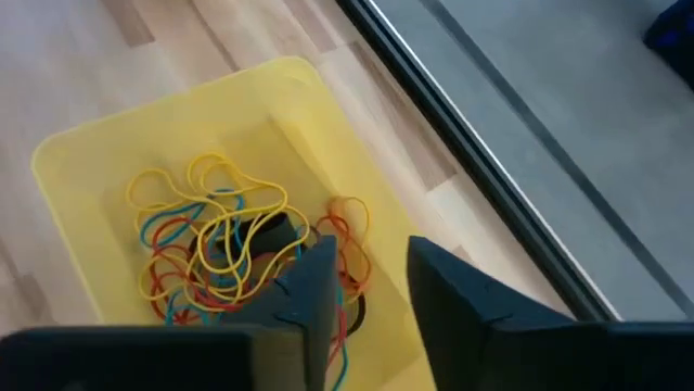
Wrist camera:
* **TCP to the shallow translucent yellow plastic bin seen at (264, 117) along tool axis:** 21.9 cm
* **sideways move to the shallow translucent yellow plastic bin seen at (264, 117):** left: 8.3 cm
